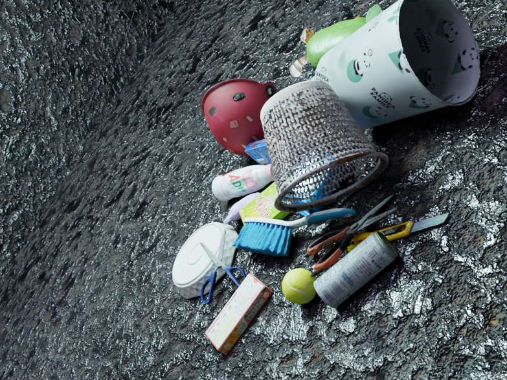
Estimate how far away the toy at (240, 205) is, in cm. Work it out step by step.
Opposite edges: (251, 193), (226, 224)
Physical size across the view ~ 9.5 cm
Size in pixels = sqrt((251 - 226)**2 + (224 - 193)**2) = 40 px
Focal length ~ 590 px
Depth = focal length * physical size / size in pixels = 590 * 9.5 / 40 = 140.1 cm
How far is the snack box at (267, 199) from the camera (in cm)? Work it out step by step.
Opposite edges: (239, 213), (277, 195)
Physical size across the view ~ 9.4 cm
Size in pixels = sqrt((277 - 239)**2 + (213 - 195)**2) = 42 px
Depth = focal length * physical size / size in pixels = 590 * 9.4 / 42 = 132.0 cm
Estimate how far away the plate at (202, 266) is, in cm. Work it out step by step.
Opposite edges: (173, 284), (233, 227)
Physical size across the view ~ 19.8 cm
Size in pixels = sqrt((233 - 173)**2 + (284 - 227)**2) = 83 px
Depth = focal length * physical size / size in pixels = 590 * 19.8 / 83 = 140.7 cm
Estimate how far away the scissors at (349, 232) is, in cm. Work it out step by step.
Opposite edges: (306, 254), (393, 196)
Physical size across the view ~ 19.2 cm
Size in pixels = sqrt((393 - 306)**2 + (254 - 196)**2) = 105 px
Depth = focal length * physical size / size in pixels = 590 * 19.2 / 105 = 107.9 cm
